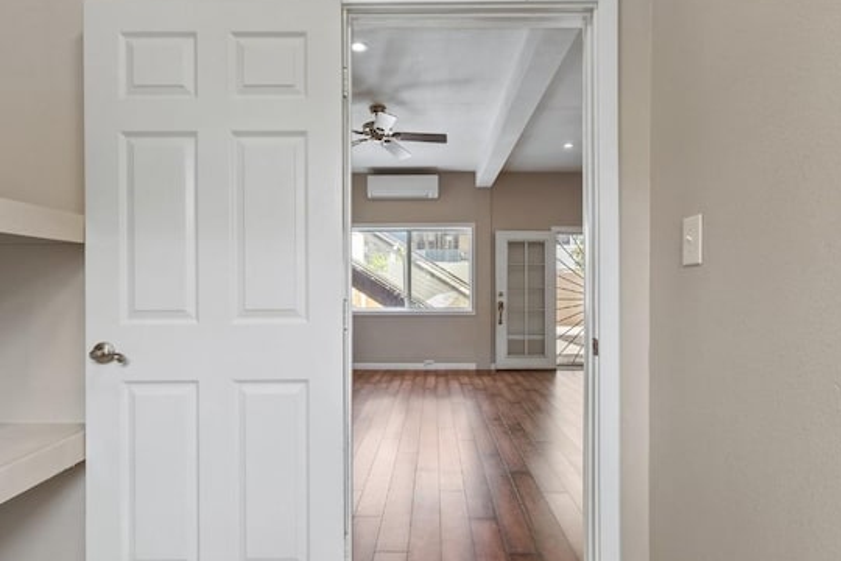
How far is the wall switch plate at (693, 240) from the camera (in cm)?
137.1
